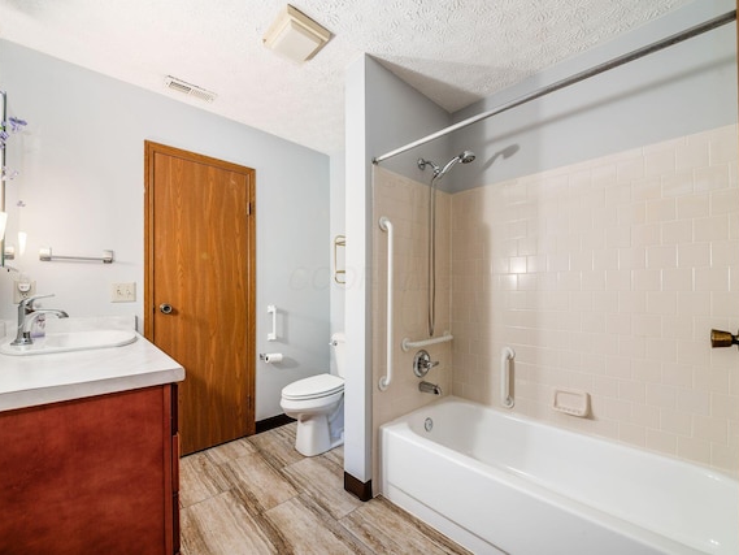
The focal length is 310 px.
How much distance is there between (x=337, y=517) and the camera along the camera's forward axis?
4.91 ft

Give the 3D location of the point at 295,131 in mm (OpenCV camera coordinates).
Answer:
(-596, -1173, 2485)

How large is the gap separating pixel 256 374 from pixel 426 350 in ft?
4.43

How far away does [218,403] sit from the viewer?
7.23 feet

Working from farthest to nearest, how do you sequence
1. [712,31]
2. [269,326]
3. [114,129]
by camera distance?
[269,326] → [114,129] → [712,31]

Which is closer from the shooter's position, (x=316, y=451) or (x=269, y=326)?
(x=316, y=451)

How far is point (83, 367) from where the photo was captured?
102 cm

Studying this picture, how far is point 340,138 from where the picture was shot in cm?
259

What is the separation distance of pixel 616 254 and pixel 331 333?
2180mm

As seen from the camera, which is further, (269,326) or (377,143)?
(269,326)

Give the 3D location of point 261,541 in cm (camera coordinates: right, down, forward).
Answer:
(-48, 117, 137)

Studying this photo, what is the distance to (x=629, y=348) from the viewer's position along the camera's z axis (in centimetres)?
148

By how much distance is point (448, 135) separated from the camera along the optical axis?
2193 mm

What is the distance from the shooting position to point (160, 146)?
200cm

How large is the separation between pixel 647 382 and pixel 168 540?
6.64 ft

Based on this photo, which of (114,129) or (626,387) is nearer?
(626,387)

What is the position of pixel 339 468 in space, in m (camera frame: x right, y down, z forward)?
(-0.19, 1.19, 1.92)

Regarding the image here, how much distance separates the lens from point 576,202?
1.64 metres

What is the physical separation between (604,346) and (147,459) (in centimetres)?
198

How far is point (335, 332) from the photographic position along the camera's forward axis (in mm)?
2860

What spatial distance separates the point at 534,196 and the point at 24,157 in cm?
275

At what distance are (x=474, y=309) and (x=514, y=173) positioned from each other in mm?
880

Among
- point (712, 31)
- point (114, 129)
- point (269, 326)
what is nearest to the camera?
point (712, 31)
